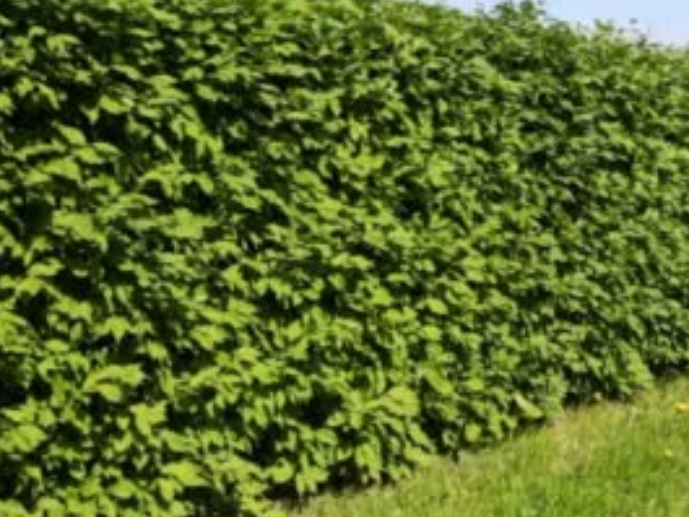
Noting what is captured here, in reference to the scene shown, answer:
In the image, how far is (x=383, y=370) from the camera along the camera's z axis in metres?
5.16

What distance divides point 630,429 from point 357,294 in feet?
6.39

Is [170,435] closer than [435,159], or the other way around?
[170,435]

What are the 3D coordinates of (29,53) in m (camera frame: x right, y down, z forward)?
(-1.11, -0.73, 3.96)

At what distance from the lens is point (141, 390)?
439 centimetres

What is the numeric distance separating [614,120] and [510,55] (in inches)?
41.1

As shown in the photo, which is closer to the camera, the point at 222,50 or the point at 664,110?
the point at 222,50

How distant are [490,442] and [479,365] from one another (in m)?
0.53

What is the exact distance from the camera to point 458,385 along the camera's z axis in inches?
219

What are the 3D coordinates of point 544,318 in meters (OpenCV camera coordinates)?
(1.20, 0.36, 6.12)

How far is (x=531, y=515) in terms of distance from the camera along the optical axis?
4.37m

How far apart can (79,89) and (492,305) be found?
2.49 meters

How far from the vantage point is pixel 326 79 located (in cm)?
491

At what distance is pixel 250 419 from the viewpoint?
4.66 metres

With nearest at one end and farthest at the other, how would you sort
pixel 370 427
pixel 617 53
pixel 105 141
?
1. pixel 105 141
2. pixel 370 427
3. pixel 617 53

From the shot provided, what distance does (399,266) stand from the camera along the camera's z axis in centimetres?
518

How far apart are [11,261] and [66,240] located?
8.1 inches

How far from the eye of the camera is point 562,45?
6.17 m

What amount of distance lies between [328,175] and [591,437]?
2178 mm

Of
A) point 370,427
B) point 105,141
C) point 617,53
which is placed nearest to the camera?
point 105,141

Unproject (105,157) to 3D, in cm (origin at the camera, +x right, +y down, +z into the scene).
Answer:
(-90, -39, 418)

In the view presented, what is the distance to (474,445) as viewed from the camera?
586cm
